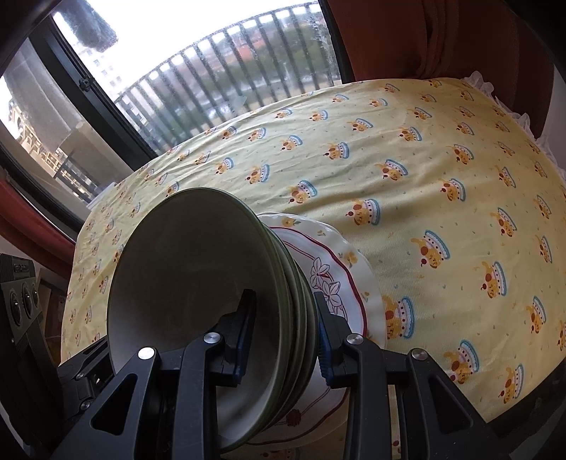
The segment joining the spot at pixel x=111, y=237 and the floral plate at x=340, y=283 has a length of 18.6 in.
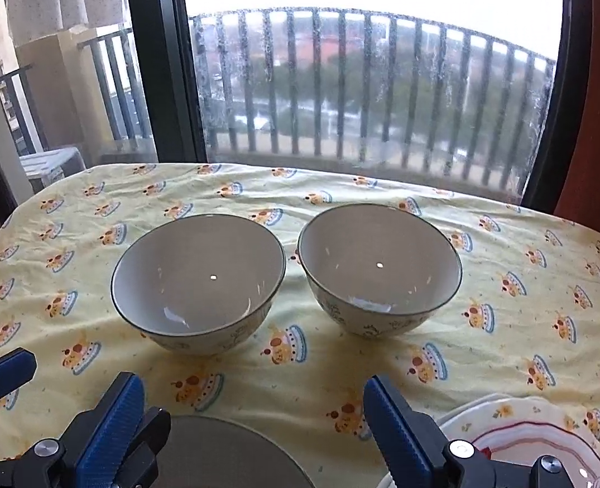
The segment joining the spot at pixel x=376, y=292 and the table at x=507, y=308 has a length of 5.8 in.
